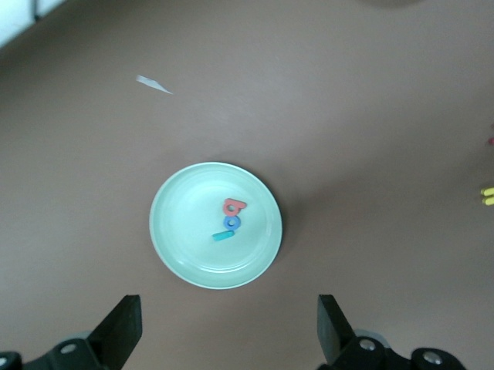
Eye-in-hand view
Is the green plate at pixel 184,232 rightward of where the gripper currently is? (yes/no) No
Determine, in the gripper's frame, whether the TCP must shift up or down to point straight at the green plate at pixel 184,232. Go down.
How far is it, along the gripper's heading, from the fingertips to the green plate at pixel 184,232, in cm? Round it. 30 centimeters from the fingertips.
